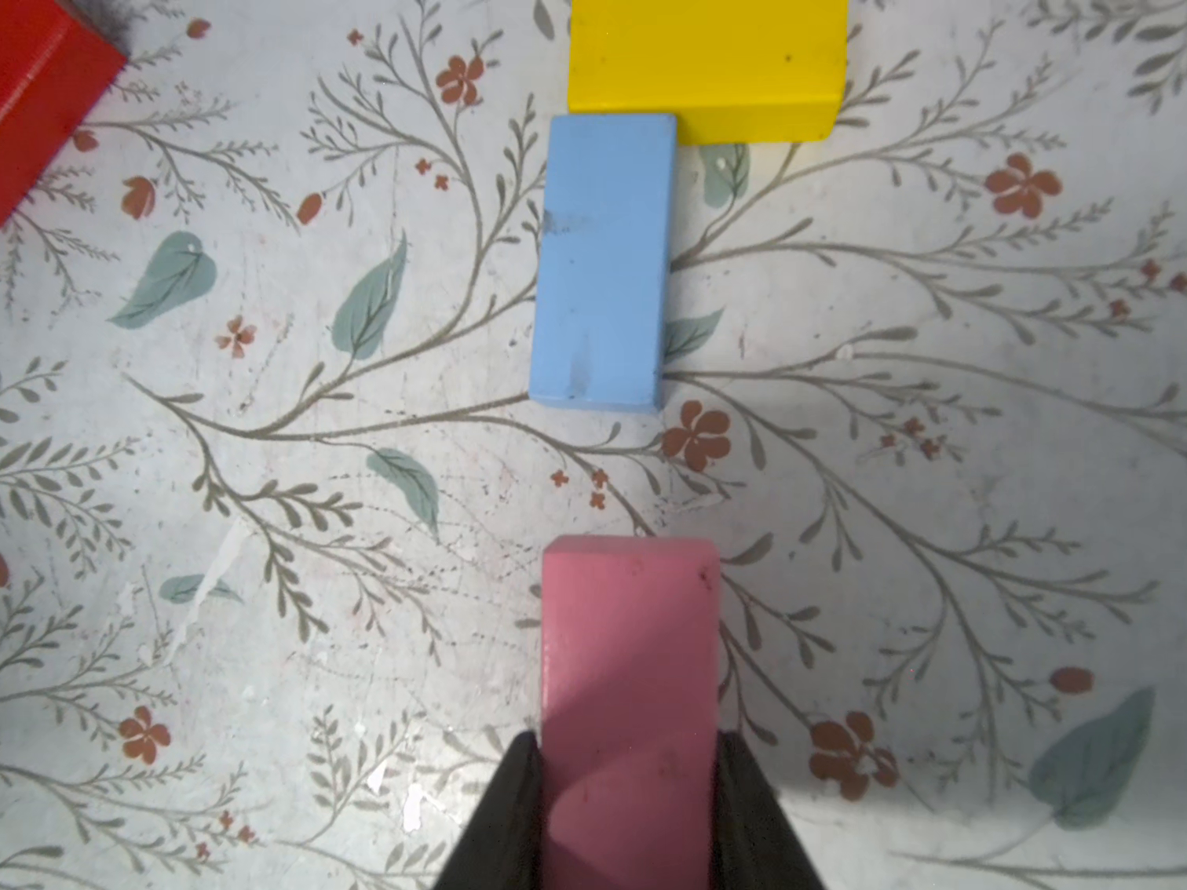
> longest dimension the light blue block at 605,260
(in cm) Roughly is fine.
6 centimetres, roughly.
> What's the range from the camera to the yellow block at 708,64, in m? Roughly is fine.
I'd say 0.12 metres.
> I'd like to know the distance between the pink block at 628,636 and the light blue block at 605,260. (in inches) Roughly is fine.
About 3 inches.
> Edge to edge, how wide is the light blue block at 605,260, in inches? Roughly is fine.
1 inch, roughly.
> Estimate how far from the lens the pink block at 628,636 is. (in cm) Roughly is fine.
Looks like 9 centimetres.
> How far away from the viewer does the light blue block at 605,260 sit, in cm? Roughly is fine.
12 centimetres.
